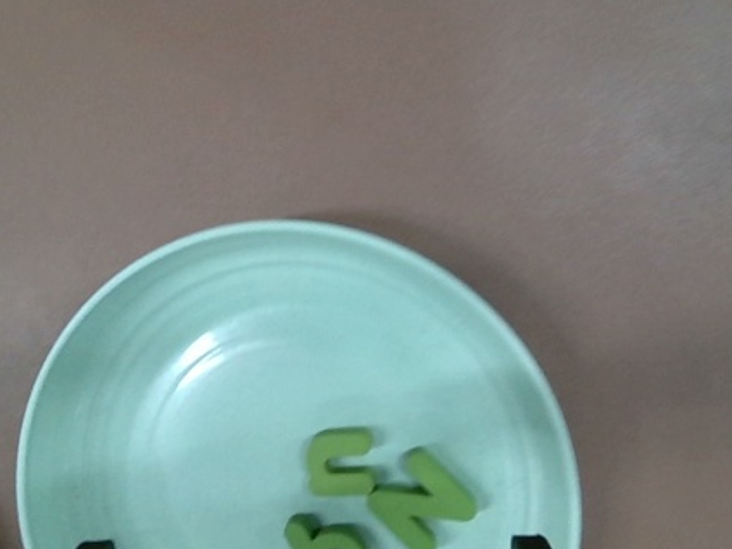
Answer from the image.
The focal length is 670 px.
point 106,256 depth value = 25.9 cm
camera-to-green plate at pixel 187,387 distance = 25.2 cm
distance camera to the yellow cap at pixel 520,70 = Not in view
